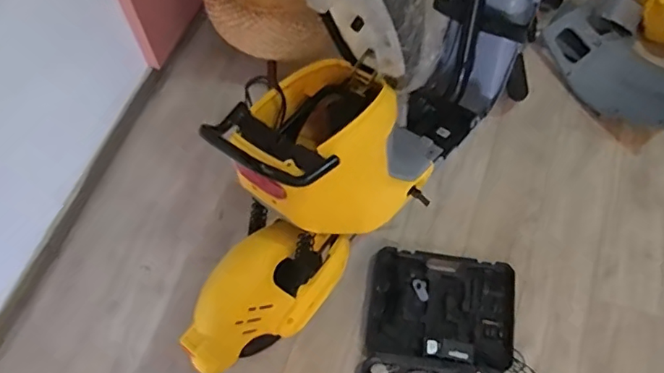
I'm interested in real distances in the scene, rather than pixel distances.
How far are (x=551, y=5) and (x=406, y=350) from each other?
54.02 inches

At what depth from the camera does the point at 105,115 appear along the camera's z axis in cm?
160.4

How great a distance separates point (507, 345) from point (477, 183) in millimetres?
546

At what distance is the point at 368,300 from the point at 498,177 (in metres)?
0.609

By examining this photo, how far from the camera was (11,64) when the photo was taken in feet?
4.184

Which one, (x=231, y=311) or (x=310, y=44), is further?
(x=310, y=44)

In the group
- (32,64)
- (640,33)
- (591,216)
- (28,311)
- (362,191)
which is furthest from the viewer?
(640,33)

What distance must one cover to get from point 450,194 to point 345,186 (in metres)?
0.724

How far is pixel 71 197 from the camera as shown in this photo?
5.248 feet

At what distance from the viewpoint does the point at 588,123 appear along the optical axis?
1.816 m

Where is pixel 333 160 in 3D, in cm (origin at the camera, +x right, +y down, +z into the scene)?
(0.2, -4.7, 106.7)

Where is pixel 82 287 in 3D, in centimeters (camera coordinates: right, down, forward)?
(-72.9, 29.8, 154.6)

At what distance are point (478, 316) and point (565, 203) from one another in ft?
1.608

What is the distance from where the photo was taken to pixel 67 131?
150.0 cm

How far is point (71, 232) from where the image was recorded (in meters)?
1.597

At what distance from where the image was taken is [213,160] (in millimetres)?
1711

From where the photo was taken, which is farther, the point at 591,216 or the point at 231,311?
the point at 591,216

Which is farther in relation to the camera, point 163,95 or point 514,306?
point 163,95

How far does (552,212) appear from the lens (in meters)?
1.715

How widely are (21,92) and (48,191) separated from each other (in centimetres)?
30.1

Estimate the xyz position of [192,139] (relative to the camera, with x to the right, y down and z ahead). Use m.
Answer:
(-0.438, -0.140, 1.712)

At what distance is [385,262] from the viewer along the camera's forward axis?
1.624 metres

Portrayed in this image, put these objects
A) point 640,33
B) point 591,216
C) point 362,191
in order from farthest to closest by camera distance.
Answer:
point 640,33
point 591,216
point 362,191
